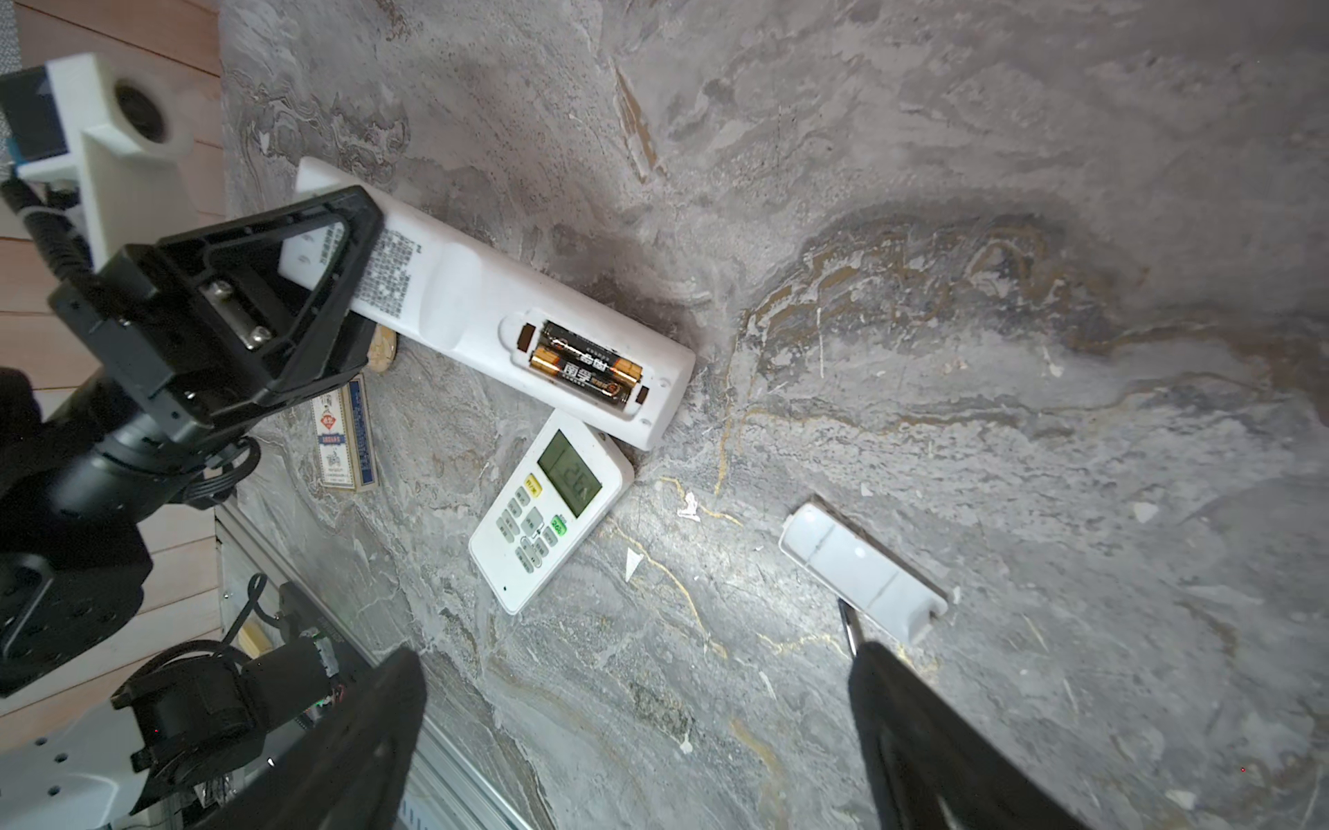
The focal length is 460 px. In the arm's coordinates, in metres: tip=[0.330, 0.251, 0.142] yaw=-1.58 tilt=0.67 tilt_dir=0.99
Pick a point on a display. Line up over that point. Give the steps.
Display: at (565, 468)
Going straight down, the gripper lands at: (792, 501)
Gap right in the picture ≈ -0.116 m
Gap up in the picture ≈ 0.001 m
Picture right, in the arm's axes = (cos(yaw), sin(yaw)) = (cos(-1.58), sin(-1.58)) = (-0.009, -1.000)
Picture up, in the arm's axes = (-sin(yaw), cos(yaw)) = (1.000, -0.009)
Move = gap right · picture right + gap up · picture up = -0.116 · (-0.009, -1.000) + 0.001 · (1.000, -0.009) = (0.002, 0.116) m
Target = tip + move = (0.330, 0.251) + (0.002, 0.116) = (0.332, 0.367) m
Distance to move = √(0.002² + 0.116²) = 0.116 m
Lined up before moving (within 0.02 m)? 0.116 ≥ 0.02, so no
